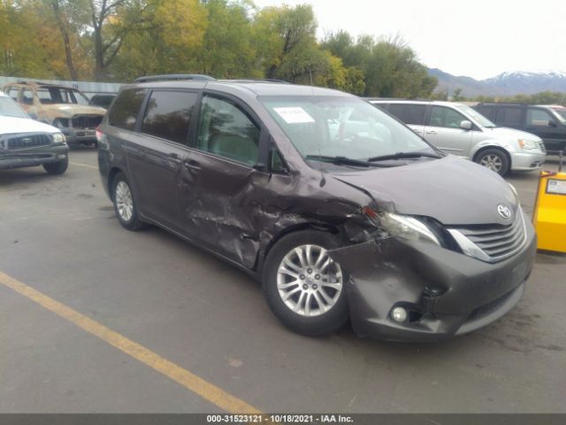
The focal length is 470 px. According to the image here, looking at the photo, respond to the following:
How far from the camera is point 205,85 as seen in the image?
15.1ft

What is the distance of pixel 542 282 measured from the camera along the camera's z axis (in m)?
4.57

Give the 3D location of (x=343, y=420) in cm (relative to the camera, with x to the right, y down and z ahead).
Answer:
(34, 117, 266)

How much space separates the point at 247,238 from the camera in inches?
155

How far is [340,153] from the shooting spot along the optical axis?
3.84 metres

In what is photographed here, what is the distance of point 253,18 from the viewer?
1666 inches

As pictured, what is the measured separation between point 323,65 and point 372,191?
133 ft

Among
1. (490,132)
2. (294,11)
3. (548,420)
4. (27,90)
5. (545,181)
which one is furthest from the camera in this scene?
(294,11)

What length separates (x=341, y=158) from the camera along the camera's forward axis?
375cm

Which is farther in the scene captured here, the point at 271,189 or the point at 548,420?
the point at 271,189

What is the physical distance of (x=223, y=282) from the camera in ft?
14.7

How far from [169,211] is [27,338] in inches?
72.9

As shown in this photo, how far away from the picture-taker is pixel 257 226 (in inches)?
150

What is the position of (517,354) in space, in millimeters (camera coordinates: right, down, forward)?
(1642, 993, 3301)

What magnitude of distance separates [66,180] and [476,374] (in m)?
8.43

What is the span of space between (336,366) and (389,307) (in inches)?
21.8

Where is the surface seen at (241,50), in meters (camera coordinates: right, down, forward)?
(-3.19, -12.53, 36.62)

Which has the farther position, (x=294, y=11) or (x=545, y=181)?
(x=294, y=11)

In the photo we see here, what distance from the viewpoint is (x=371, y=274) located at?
304 centimetres

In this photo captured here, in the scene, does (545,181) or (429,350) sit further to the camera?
(545,181)

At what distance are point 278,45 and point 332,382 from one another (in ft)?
136

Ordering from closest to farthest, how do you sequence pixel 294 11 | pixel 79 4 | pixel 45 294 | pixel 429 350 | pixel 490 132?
pixel 429 350 → pixel 45 294 → pixel 490 132 → pixel 79 4 → pixel 294 11

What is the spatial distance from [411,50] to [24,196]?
5141 centimetres
